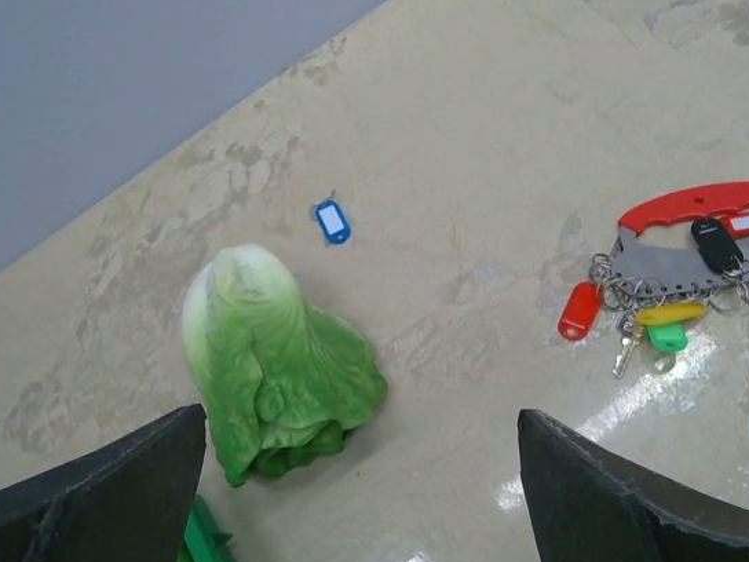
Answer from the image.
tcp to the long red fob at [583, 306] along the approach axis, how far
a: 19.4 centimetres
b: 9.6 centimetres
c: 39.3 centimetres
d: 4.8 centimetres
a
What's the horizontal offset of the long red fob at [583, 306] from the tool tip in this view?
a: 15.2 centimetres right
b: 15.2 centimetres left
a
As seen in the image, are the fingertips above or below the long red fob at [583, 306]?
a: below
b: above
a
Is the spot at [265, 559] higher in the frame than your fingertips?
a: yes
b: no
b
